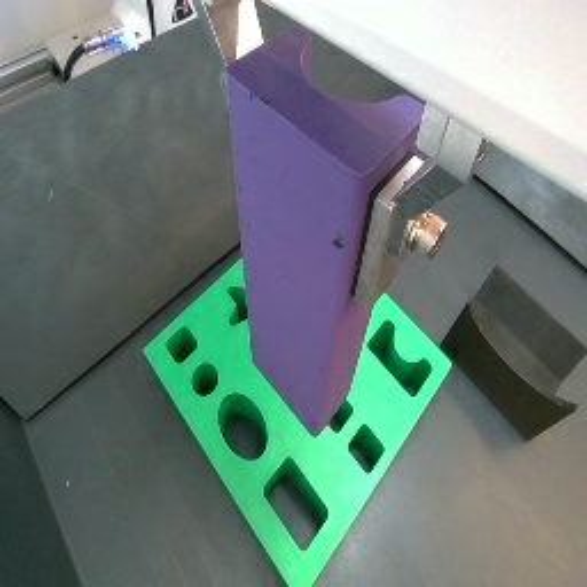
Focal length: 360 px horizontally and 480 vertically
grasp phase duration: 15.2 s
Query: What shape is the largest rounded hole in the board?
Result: It's an oval.
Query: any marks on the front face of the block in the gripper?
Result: a few small dark specks
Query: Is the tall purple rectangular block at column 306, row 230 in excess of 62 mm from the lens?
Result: Yes
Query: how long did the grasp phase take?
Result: 15.2 s
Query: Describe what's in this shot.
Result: A gripper holds a tall purple block with a curved notch over a green board with shaped cutouts, with a dark curved block lying on the grey surface to the right.
